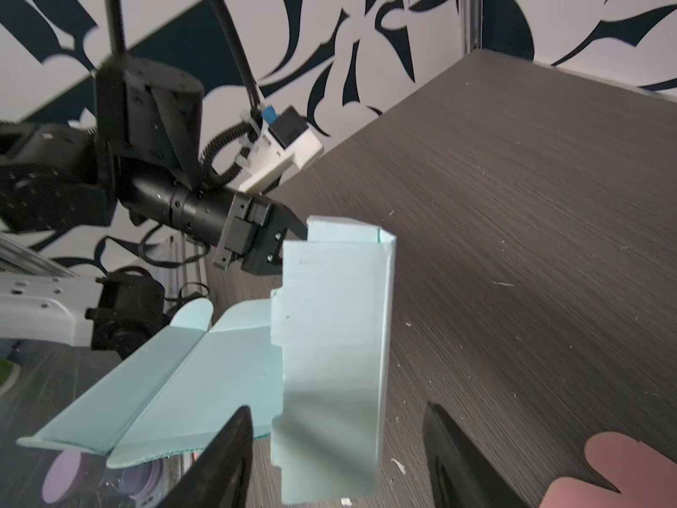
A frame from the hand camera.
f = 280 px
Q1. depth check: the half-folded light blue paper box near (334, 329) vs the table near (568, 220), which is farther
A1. the table

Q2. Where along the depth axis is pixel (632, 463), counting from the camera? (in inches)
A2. 8.5 inches

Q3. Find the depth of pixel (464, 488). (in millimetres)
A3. 68 millimetres

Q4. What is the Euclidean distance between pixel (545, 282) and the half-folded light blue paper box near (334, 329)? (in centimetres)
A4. 31.3 centimetres

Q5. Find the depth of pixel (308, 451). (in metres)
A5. 0.103 metres

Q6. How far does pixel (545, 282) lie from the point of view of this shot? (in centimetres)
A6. 31.1 centimetres

